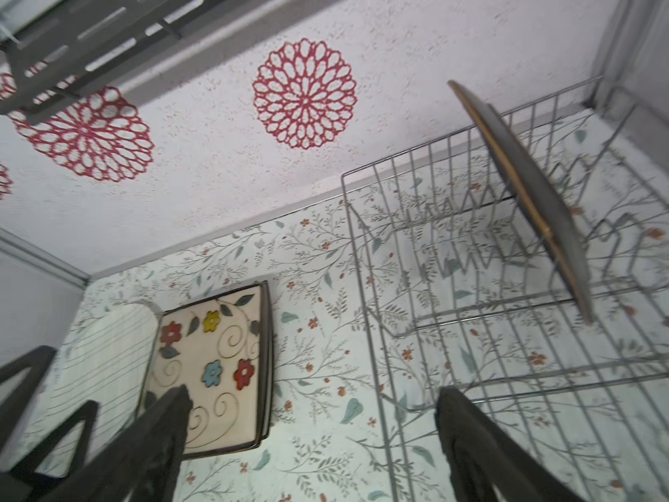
Advance the TCP 8 centimetres along its approach direction: would it remain short of the dish rack @ (600, 394)? Yes or no? -> Yes
How far in the gripper's pointing direction does the dark brown plate @ (545, 210) lie beyond the fingertips? A rough figure will do. -> 11 centimetres
Give me the range from the camera to the cream floral plate @ (213, 347). A rough figure will do. -> 44 centimetres
